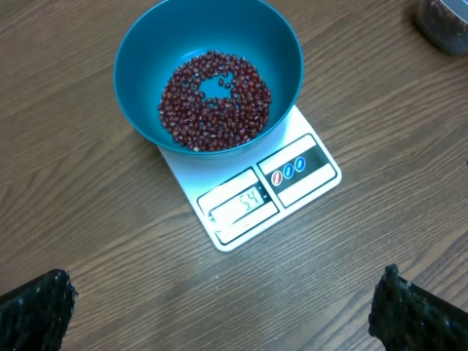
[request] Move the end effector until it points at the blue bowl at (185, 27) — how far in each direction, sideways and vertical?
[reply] Left by 2 in, up by 3 in
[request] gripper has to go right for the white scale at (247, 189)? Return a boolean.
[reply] True
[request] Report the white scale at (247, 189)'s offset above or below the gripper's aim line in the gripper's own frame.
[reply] Down by 3 in
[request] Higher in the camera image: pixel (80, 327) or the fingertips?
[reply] The fingertips
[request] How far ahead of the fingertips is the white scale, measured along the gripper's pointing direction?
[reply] Approx. 9 in
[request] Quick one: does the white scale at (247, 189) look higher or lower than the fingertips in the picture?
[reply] Higher
